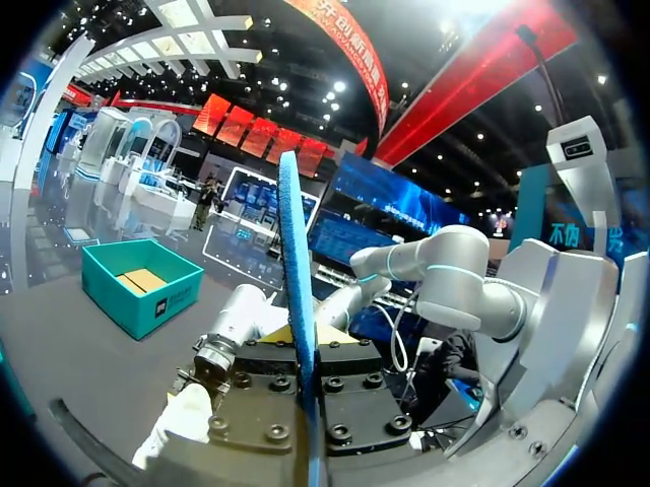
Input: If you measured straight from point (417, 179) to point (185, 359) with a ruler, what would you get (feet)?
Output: Roughly 23.8 feet.
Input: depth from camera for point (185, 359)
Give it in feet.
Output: Roughly 1.4 feet.
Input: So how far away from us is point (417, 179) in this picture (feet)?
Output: Roughly 20.5 feet.
